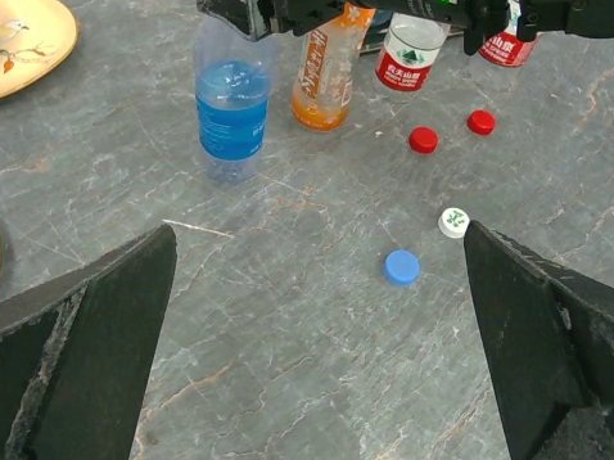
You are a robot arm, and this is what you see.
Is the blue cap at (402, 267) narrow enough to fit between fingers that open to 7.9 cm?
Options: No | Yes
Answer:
Yes
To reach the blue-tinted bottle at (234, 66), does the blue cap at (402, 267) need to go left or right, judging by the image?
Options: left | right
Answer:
left
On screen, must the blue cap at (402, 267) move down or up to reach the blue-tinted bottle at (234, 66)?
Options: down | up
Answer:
up
